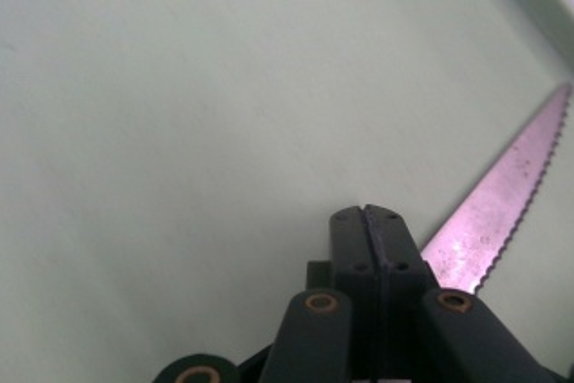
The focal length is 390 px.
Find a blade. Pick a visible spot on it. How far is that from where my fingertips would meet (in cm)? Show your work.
Where the fingertips would meet: at (357, 239), depth ≈ 11.2 cm
Blade: at (461, 253), depth ≈ 10.8 cm
Forward = object depth − fingertip depth = 10.8 − 11.2 = -0.4 cm
Right of the fingertips ≈ 2.9 cm
Down from the fingertips ≈ 0.4 cm
Total distance = √(forward² + right² + down²) = √((-0.4)² + 2.9² + 0.4²) = 3.0 cm
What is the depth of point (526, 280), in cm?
10.7
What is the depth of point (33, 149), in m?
0.118
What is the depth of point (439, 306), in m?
0.065
